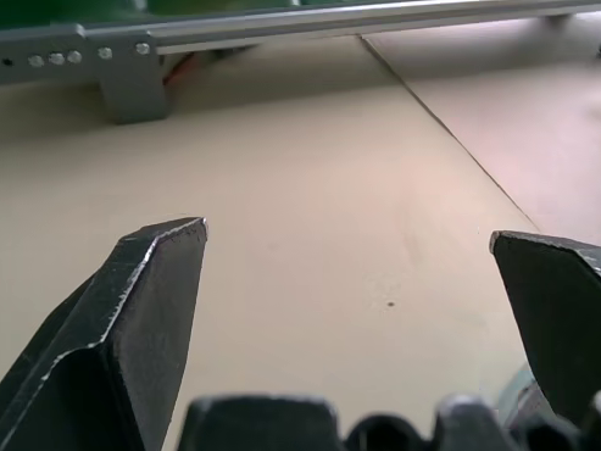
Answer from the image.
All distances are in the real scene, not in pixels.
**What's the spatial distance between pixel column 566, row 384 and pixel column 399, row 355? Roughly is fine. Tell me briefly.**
Roughly 16 cm in a straight line.

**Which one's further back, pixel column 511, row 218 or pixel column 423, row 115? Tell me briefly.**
I'd go with pixel column 423, row 115.

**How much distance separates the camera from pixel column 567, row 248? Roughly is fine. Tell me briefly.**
Somewhere near 8 cm.

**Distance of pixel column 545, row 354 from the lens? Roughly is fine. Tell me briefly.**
Estimated at 8 cm.

